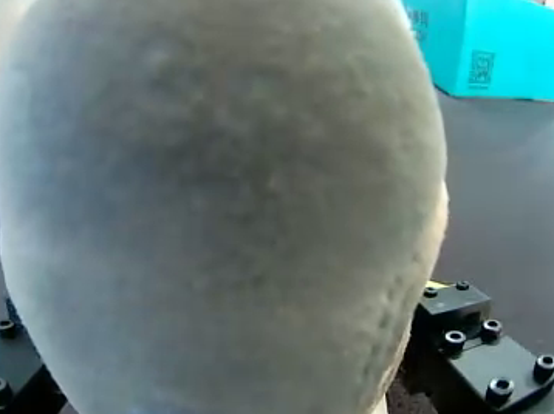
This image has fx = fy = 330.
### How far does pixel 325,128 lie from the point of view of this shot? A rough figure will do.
around 38 millimeters

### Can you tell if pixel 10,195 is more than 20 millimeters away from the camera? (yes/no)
yes

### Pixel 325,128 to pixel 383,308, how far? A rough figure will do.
around 30 millimeters

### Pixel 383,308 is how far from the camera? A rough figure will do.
around 49 millimeters

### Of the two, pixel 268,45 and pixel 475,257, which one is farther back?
pixel 475,257

